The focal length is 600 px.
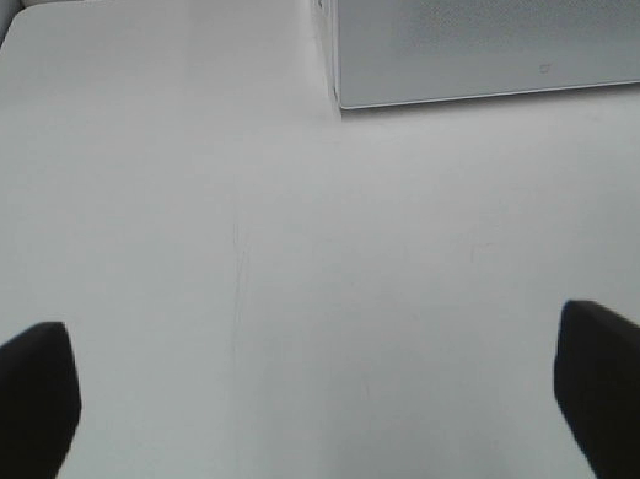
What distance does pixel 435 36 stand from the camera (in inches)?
18.38

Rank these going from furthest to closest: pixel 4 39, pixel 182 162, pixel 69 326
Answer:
pixel 4 39 > pixel 182 162 > pixel 69 326

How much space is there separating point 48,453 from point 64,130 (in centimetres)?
49.7

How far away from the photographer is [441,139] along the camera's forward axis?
51.5 cm

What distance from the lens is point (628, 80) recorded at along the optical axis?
0.525 m

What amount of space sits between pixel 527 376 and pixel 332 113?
0.920 ft

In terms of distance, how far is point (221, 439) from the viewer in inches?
14.71

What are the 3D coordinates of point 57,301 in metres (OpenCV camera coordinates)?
(-0.188, 0.044, 0.440)

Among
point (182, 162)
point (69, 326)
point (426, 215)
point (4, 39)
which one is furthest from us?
point (4, 39)

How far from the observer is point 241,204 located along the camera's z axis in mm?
486

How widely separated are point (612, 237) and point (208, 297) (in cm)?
29.5

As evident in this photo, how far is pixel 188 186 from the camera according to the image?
0.501 metres

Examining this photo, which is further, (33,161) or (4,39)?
(4,39)

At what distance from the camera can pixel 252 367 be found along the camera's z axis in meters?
0.400

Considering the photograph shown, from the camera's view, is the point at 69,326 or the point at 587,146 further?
the point at 587,146

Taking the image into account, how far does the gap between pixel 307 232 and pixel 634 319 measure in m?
0.231

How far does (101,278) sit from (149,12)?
0.351 m

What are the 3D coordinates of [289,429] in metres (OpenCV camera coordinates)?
(-0.019, 0.114, 0.375)

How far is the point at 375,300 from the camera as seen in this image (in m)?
0.425

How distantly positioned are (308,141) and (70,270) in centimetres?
21.8

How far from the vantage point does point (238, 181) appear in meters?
0.501

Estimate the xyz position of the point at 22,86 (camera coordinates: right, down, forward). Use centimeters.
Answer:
(-29.3, -15.1, 59.6)

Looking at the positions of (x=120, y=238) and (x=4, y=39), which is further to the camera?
(x=4, y=39)
